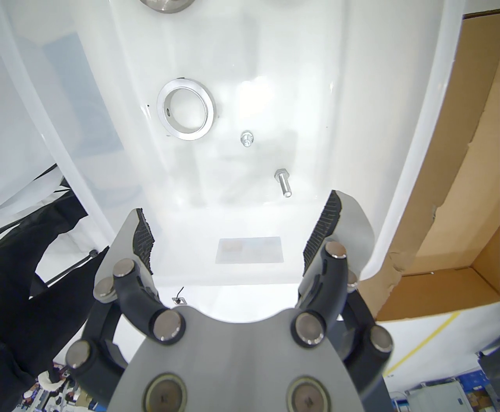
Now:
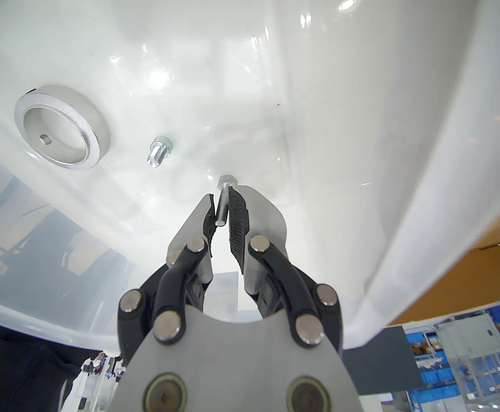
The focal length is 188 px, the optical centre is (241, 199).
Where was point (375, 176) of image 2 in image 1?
[384, 187]
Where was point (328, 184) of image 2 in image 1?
[353, 188]
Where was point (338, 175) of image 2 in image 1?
[360, 182]
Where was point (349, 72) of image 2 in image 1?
[379, 116]
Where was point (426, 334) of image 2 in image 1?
[397, 402]
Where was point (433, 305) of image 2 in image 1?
[421, 307]
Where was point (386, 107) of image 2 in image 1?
[396, 140]
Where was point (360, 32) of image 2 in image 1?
[388, 97]
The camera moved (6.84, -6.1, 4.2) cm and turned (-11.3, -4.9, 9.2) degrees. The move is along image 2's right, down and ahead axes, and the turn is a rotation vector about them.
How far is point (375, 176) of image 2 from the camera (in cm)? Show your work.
In image 1: (384, 187)
Lens distortion: too large to triangulate
Estimated depth ≈ 13.6 cm
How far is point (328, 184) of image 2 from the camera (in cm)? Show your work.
In image 1: (353, 188)
Lens distortion: small
With the camera's turn undone = (353, 188) rotated by (11.3, 4.9, -9.2) degrees = (375, 127)
Disparity in y = 127 - 184 = -57 px
Pixels from centre = 127 - 199 = -72 px
Depth = (focal length × move down - pixels from centre × move ahead) / disparity = (188 × (-6.1) - (-72) × 4.2) / (-57) = (-1146.8 - (-302.4)) / (-57) = -844.4 / (-57) = 14.8 cm
